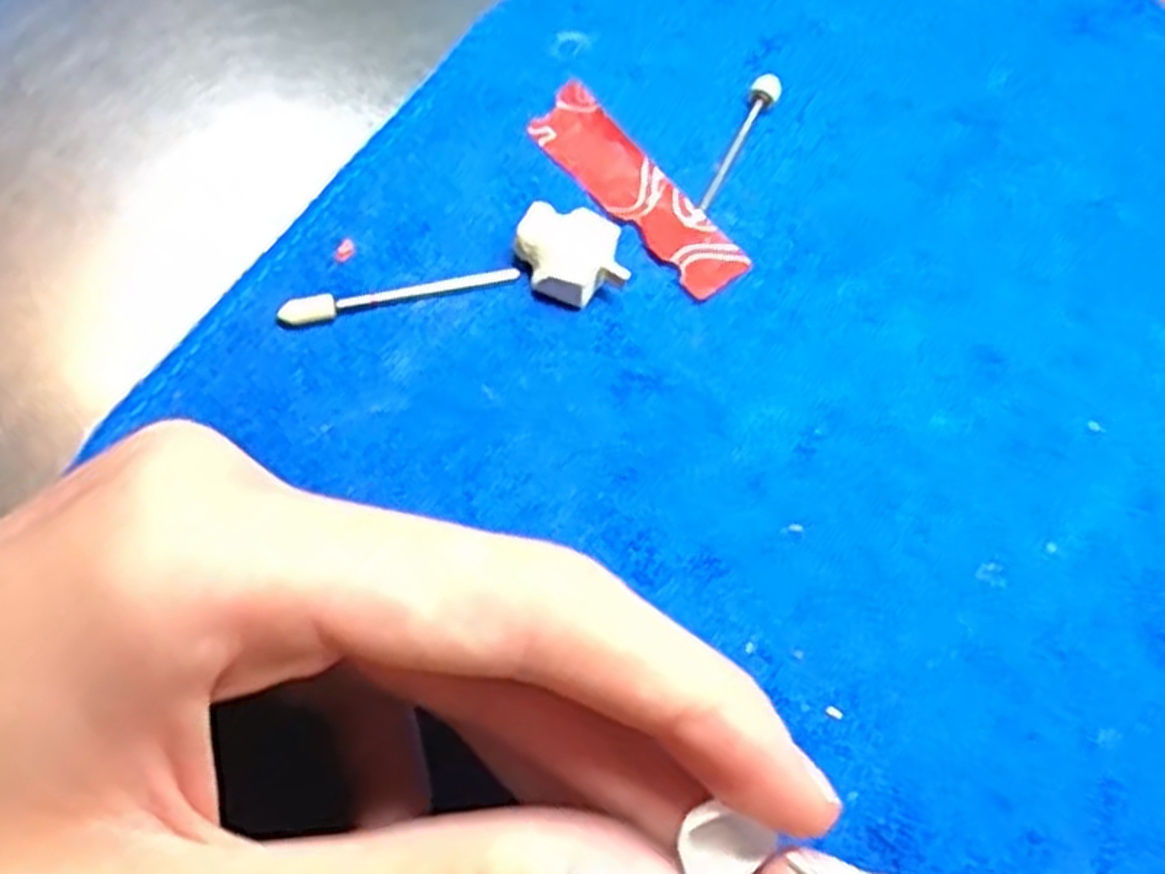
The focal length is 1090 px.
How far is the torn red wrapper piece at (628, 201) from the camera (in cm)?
23.5
